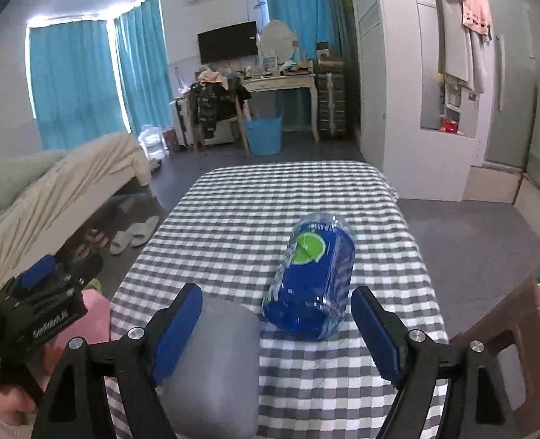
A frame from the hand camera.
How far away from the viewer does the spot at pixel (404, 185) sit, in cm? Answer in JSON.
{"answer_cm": 119}
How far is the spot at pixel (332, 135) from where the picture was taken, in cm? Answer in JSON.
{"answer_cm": 218}
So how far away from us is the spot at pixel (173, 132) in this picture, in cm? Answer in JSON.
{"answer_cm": 258}
